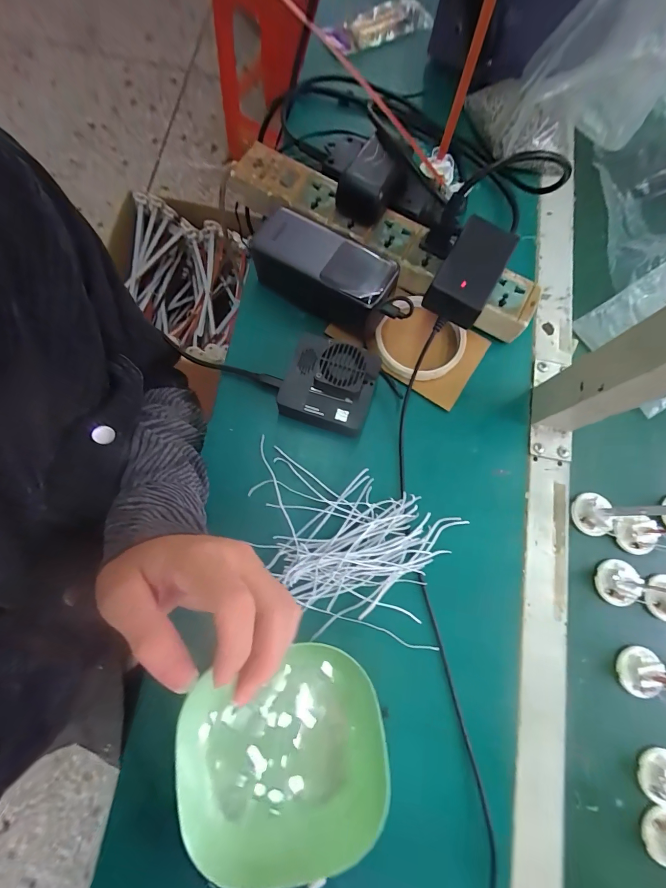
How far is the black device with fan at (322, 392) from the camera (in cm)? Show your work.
Opposite edges: (286, 371), (372, 398)
Actual size: about 7.9 cm
Size in the image = sqrt((372 - 286)^2 + (398 - 371)^2) = 90 px
Focal length: about 360 px
Distance from the camera = focal length * actual size / size in the image = 360 * 7.9 / 90 = 31.6 cm
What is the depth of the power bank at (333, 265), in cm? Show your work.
Opposite edges: (252, 236), (382, 303)
Actual size: about 13.4 cm
Size in the image = sqrt((382 - 252)^2 + (303 - 236)^2) = 146 px
Distance from the camera = focal length * actual size / size in the image = 360 * 13.4 / 146 = 33.0 cm
